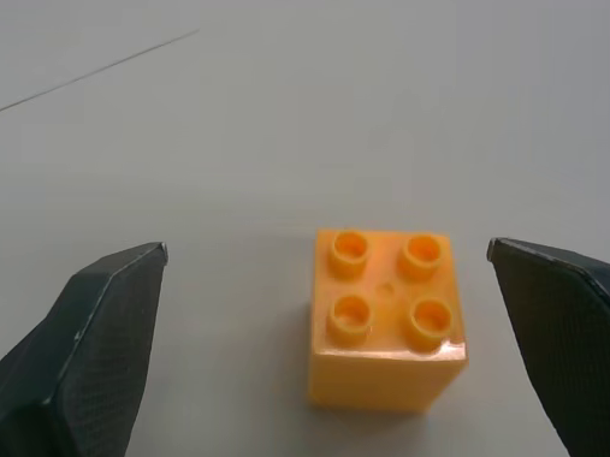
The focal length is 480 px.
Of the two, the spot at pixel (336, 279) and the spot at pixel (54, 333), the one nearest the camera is the spot at pixel (54, 333).
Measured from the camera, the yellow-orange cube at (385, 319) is 100 millimeters away.
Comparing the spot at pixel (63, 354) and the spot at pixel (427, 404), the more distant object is the spot at pixel (427, 404).
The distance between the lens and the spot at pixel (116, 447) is 67 millimeters.
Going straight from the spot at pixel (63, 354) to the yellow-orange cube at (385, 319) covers 63 millimeters.
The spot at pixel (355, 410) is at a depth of 114 millimeters.
